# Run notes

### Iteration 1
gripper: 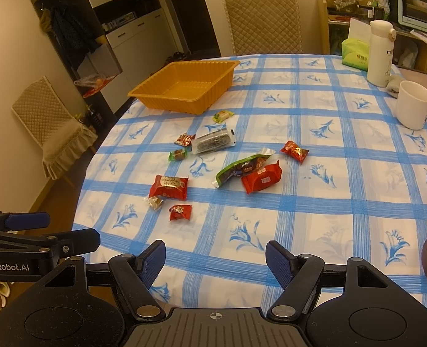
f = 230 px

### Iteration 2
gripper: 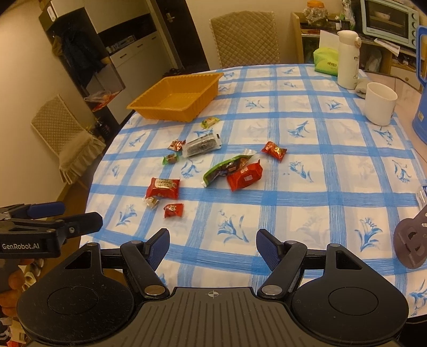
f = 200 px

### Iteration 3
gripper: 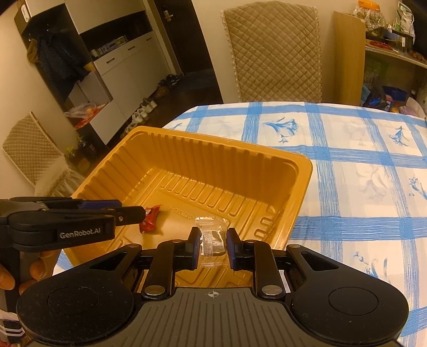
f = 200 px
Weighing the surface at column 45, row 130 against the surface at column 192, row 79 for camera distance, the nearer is the surface at column 45, row 130.
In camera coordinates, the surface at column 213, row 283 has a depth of 18.7 cm.
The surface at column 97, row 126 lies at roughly 167.1 cm from the camera.
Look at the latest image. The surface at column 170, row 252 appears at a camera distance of 8.4 cm.
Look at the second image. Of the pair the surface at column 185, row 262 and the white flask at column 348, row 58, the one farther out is the white flask at column 348, row 58.
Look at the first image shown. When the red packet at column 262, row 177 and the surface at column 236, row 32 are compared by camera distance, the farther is the surface at column 236, row 32.
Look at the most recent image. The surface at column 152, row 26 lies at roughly 203.3 cm from the camera.
